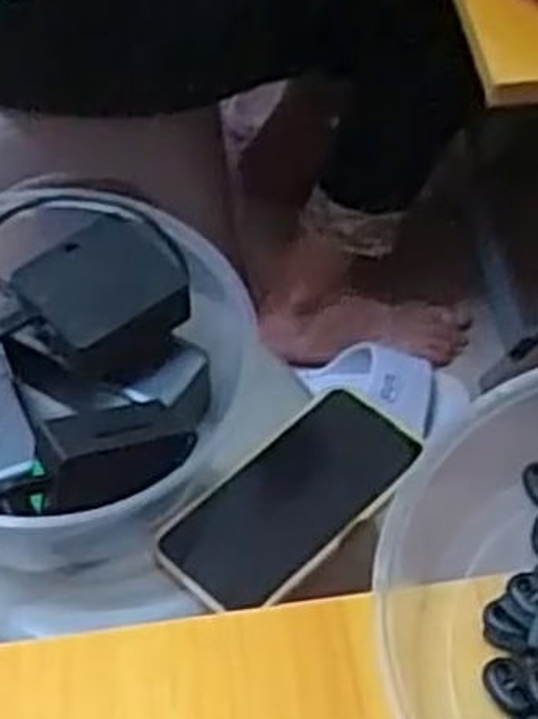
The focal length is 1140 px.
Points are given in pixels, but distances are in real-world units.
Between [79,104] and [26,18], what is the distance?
0.346ft

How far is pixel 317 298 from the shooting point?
1112 millimetres

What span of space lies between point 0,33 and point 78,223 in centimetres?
22.9

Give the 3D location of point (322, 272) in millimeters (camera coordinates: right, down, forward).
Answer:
(50, -80, 1095)

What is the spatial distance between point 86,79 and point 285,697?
2.074 feet

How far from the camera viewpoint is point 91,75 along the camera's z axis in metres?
0.895

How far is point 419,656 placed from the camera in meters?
0.398

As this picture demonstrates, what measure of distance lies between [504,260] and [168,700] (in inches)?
30.28

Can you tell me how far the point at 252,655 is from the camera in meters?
0.389

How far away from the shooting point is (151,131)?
0.959 metres

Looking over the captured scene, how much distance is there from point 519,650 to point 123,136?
0.673 m

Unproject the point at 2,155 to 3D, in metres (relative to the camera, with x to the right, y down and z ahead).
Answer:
(-0.223, -0.168, 0.980)

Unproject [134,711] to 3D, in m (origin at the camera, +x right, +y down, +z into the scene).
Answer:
(-0.046, 0.121, 0.379)

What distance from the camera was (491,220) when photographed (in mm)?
1056

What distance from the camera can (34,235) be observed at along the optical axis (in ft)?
2.325

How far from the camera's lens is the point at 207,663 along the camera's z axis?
1.275 ft

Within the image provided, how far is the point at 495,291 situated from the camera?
3.579ft
